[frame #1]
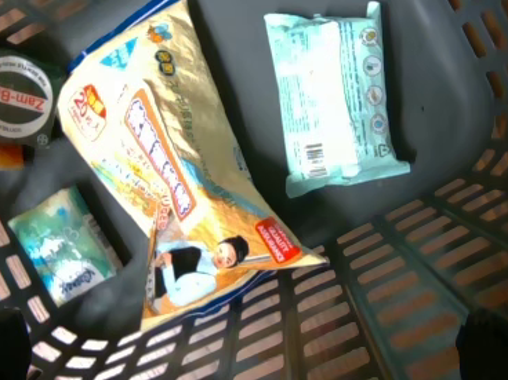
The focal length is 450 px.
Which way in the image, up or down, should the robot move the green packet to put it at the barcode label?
down
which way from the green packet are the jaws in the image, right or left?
left
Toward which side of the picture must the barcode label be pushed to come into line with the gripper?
left
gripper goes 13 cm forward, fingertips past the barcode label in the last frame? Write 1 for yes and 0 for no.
0
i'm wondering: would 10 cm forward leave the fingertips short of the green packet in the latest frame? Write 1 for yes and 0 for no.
1
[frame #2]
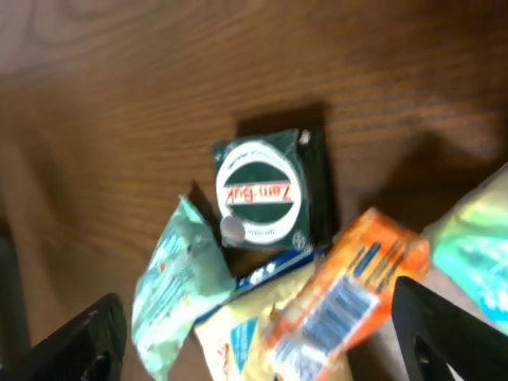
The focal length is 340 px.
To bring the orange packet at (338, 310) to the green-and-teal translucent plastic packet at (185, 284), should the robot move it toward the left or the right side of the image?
left
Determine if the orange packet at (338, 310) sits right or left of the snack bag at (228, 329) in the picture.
right
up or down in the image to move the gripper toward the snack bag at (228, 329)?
down
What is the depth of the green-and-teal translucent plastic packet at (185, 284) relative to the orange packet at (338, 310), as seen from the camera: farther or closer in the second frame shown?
farther
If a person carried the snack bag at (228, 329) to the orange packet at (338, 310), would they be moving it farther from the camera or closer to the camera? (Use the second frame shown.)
closer
